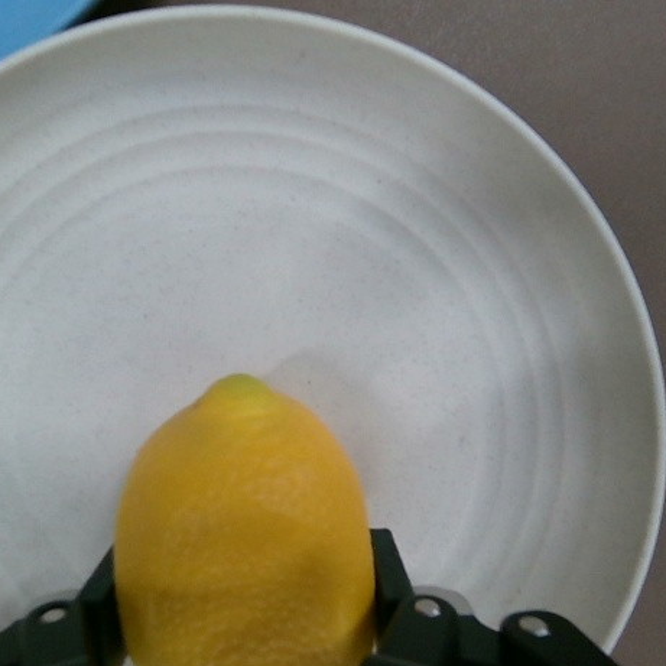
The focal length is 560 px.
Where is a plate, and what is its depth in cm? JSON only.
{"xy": [178, 198], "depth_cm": 15.1}
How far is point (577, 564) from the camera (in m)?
0.152
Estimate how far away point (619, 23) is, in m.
0.159
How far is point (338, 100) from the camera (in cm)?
13.9
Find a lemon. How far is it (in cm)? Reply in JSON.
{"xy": [246, 581], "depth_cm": 11.1}
